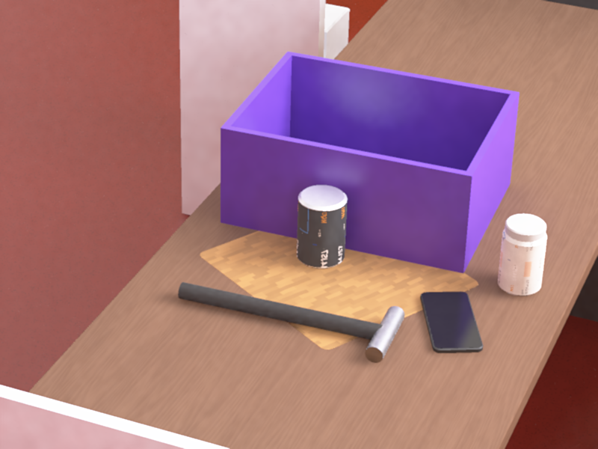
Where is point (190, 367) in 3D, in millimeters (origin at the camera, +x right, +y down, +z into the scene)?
(-150, 199, 2337)

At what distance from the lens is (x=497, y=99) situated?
272.6cm

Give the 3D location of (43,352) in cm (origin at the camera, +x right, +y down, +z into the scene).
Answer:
(-55.4, 27.6, 364.0)

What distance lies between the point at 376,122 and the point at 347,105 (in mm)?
55

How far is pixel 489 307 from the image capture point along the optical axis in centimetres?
248.4

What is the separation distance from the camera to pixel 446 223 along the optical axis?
253.1 centimetres

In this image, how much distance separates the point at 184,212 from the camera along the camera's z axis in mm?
4150

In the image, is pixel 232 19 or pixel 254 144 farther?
pixel 232 19

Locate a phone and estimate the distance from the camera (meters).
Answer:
(451, 322), 2.433 meters

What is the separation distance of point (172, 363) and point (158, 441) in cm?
36.5

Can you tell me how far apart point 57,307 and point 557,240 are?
1492mm

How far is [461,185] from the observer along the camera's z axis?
2.49 m

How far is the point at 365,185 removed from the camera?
8.358 ft

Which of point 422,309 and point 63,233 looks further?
point 63,233

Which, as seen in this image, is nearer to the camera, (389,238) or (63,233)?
(389,238)

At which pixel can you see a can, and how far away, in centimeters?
(321, 227), 252.1 centimeters

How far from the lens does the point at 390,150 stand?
9.321 feet

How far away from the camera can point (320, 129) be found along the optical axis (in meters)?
2.87

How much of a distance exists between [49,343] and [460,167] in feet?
4.05
